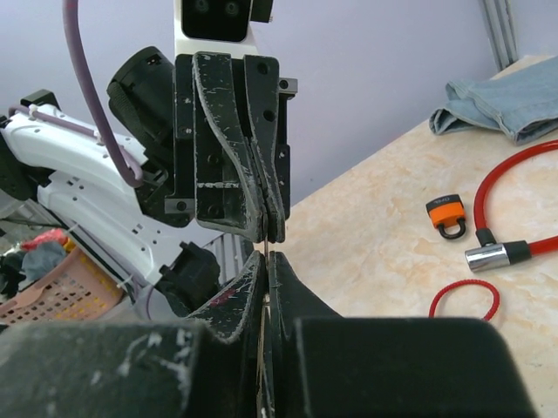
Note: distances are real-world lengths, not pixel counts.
How long would a straight line from the point at (x=375, y=124) to the point at (x=5, y=276) be?

35.2 in

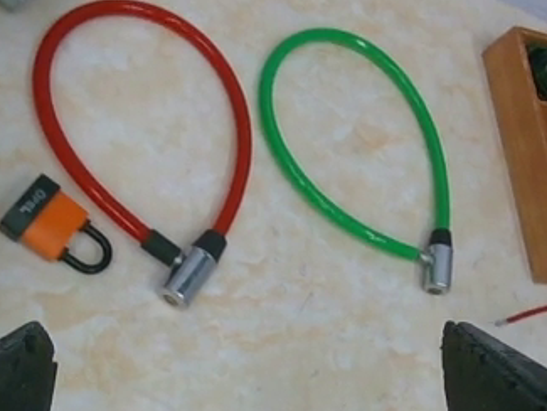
How long would a straight line from the point at (x=125, y=194) to the point at (x=254, y=186) be?

4.2 in

